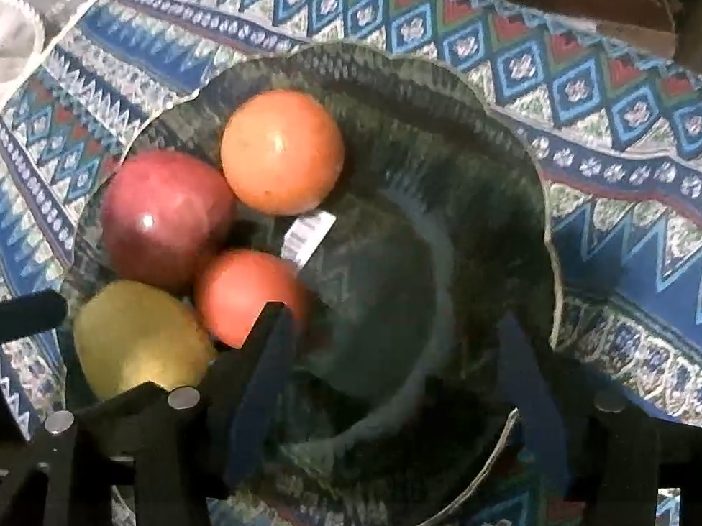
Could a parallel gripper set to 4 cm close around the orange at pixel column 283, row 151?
no
